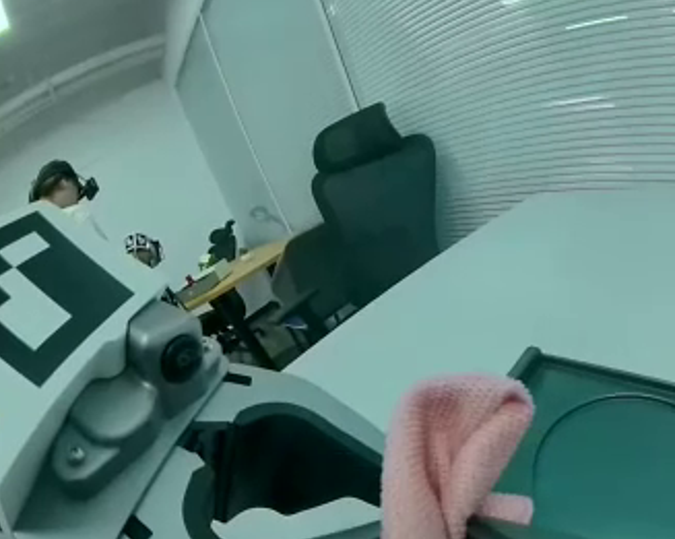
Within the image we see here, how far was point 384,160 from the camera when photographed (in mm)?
1025

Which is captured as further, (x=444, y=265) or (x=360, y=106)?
(x=360, y=106)

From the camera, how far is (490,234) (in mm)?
568

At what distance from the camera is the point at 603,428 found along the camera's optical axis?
83 millimetres

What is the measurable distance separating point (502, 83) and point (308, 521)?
37.94 inches

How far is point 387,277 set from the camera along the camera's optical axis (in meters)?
1.147

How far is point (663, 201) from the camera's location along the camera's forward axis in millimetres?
402

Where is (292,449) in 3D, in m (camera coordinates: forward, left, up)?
(0.130, 0.025, -0.078)

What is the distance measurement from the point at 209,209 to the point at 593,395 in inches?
116.71

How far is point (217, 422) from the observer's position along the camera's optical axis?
0.115 meters

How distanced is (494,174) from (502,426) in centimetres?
92.6

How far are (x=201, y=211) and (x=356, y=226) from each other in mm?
2000

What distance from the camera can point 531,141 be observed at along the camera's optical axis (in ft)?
2.348

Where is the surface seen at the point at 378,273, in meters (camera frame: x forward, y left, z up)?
(1.163, -0.147, -0.013)

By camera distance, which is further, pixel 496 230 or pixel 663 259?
pixel 496 230

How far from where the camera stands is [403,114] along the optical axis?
3.413 ft

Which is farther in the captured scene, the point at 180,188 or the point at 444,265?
the point at 180,188

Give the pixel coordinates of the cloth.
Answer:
[446, 459]
